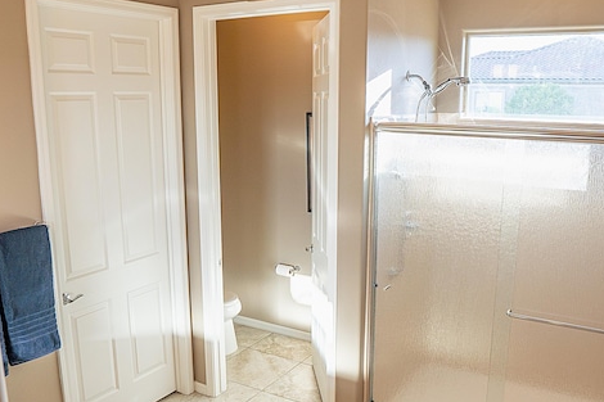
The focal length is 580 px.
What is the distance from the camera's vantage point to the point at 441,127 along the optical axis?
2.79m

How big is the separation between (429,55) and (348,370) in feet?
6.66

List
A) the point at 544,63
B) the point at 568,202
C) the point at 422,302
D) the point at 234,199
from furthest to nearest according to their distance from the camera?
the point at 234,199 → the point at 544,63 → the point at 422,302 → the point at 568,202

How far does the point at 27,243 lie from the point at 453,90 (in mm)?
2714

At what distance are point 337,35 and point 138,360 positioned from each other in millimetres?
2149

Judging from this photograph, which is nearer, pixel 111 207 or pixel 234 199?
pixel 111 207

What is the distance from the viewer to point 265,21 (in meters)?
4.10

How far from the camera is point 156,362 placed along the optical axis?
11.5 feet

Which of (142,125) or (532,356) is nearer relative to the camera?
(532,356)

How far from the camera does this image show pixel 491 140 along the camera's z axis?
2680 millimetres

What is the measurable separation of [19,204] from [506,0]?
3007 mm

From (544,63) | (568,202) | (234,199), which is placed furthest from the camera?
(234,199)

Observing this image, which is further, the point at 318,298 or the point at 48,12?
the point at 318,298

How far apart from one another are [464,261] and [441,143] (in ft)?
1.96

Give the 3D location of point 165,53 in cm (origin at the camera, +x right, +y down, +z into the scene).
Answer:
(-77, -83, 330)

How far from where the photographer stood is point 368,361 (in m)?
3.15

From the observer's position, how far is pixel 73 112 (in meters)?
2.89

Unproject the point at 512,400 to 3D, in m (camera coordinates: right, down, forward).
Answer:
(1.04, 0.98, 2.79)

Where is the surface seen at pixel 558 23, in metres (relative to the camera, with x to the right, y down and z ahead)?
(1.56, -1.08, 3.49)

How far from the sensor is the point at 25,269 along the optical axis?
267cm

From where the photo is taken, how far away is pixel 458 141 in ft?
9.11

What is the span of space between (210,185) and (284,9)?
1082mm

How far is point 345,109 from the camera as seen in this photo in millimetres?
2904
